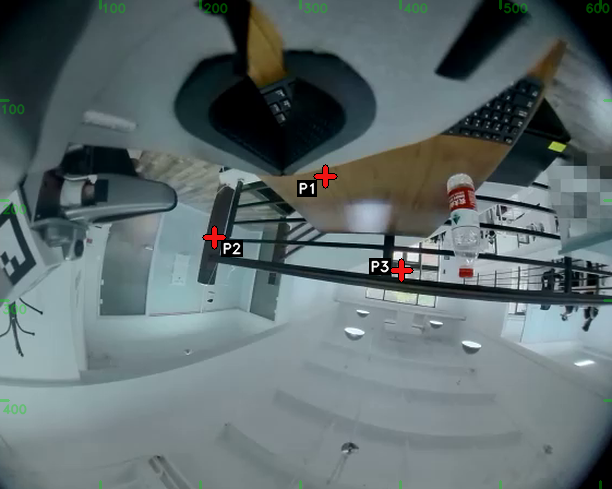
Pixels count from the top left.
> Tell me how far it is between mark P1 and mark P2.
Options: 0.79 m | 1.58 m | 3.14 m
1.58 m
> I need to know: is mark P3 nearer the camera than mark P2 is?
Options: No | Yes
No
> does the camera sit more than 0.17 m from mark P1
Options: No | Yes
Yes
